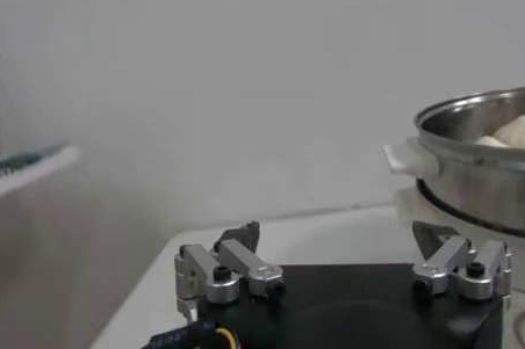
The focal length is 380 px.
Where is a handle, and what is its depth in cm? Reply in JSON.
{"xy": [412, 161], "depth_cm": 37.2}
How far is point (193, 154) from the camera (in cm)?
71.8
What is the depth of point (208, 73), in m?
0.681
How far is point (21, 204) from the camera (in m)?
0.741
